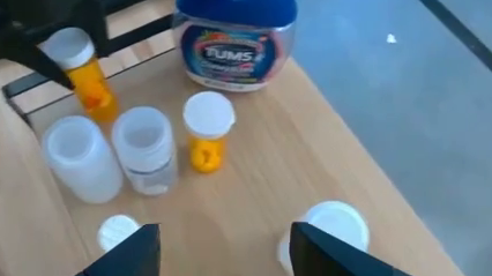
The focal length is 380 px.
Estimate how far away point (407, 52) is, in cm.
152.4
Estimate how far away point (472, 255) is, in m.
1.21
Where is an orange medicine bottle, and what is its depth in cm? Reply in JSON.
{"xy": [68, 47], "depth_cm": 22.7}
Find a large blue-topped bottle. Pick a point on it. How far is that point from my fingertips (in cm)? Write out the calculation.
Where the fingertips would meet: at (231, 237), depth ≈ 10.9 cm
Large blue-topped bottle: at (236, 16), depth ≈ 20.6 cm
Ahead = object depth - fingertip depth = 20.6 - 10.9 = 9.7 cm
Right of the fingertips ≈ 1.2 cm
Down from the fingertips ≈ -10.5 cm
Total distance = √(ahead² + right² + down²) = √(9.7² + 1.2² + (-10.5)²) = 14.3 cm
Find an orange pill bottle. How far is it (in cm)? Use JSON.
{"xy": [207, 109], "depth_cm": 20.0}
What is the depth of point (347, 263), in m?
0.08
